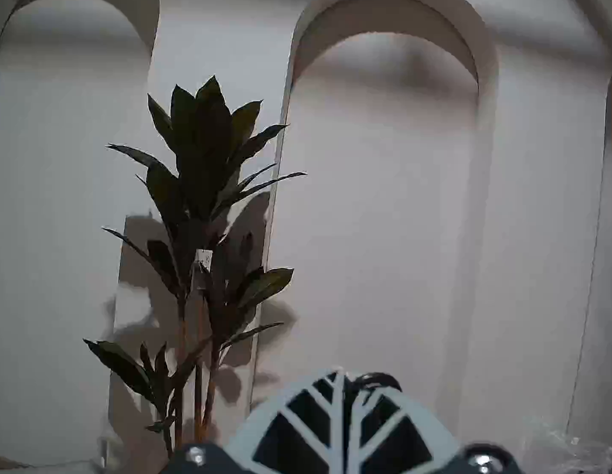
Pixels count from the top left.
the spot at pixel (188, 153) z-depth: 118.0 centimeters
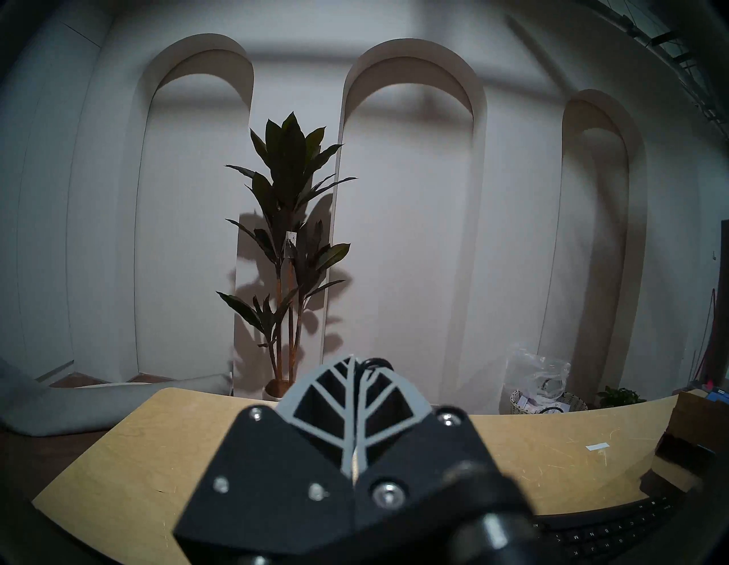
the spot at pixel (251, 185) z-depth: 154.1 centimeters
